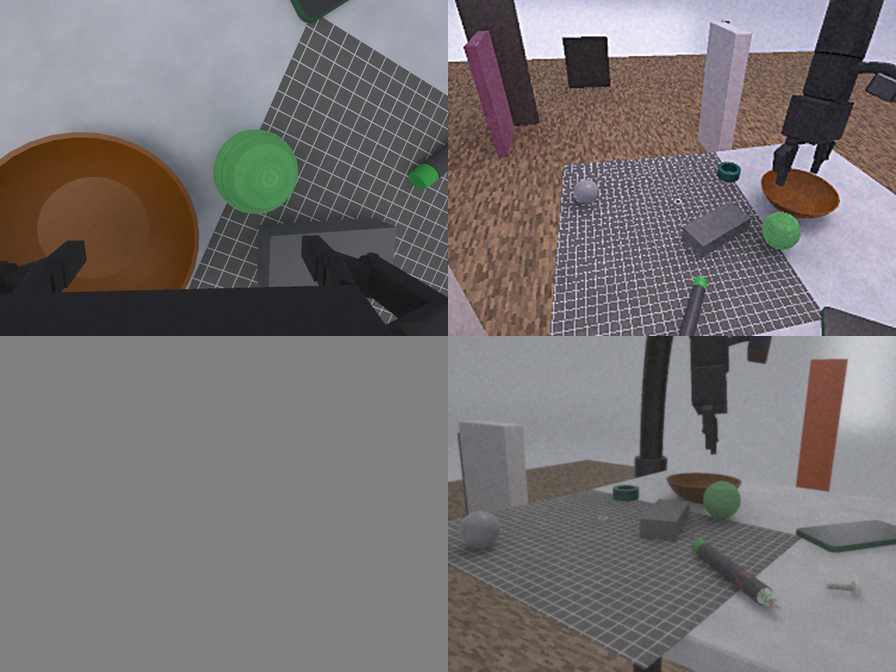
What's the distance from my viewpoint to the block seen at (338, 233)?
about 24.8 centimetres

Tell me how far into the scene the ball seen at (255, 171) sits, measured from the camera.
about 19.5 centimetres

which is nearer, point (399, 157) or point (36, 131)
point (36, 131)

am i right that point (98, 29) is further from camera than point (403, 104)
no

Quick one: depth of the bowl seen at (99, 210)?
about 22.8 centimetres

What's the camera depth reading for point (74, 13)?
about 21.2 centimetres

How far into the scene is point (123, 82), counting from the camera?
about 22.4 centimetres

What's the distance between the block seen at (338, 233) and the ball seen at (255, 171)?
about 9.8 centimetres

